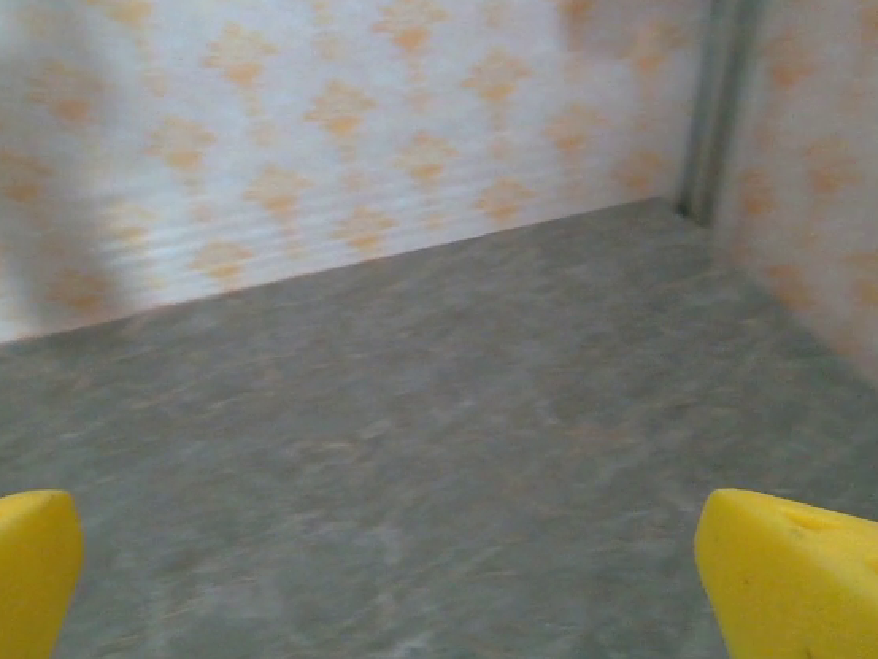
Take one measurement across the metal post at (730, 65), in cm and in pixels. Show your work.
True size: about 3.8 cm
Edges: (702, 59), (747, 69)
Apparent size = sqrt((747 - 702)^2 + (69 - 59)^2) = 46 px
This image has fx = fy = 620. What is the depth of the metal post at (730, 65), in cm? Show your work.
Depth = focal length * true size / apparent size = 620 * 3.8 / 46 = 51.2 cm
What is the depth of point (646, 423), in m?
0.432
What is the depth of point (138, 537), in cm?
41.9
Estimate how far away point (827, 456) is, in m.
0.392
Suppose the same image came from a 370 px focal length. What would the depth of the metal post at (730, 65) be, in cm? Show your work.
Depth = focal length * true size / apparent size = 370 * 3.8 / 46 = 30.6 cm
